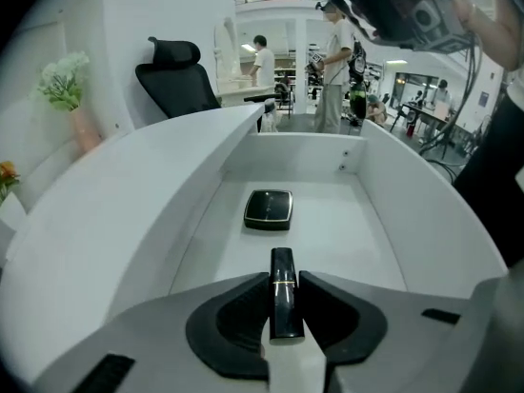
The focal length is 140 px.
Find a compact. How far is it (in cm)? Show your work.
Position in the image: (268, 207)
Endpoints: (245, 208), (291, 211)
Size in the image = √((291 - 245)² + (211 - 208)²) = 46 px
Real size ≈ 6.5 cm
Distance = focal length × real size / size in the image = 140 × 6.5 / 46 = 19.8 cm
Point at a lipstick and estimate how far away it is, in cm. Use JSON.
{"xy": [284, 299], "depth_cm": 9.9}
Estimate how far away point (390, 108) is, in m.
3.40
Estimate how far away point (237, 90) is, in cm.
100.1
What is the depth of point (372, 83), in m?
3.18
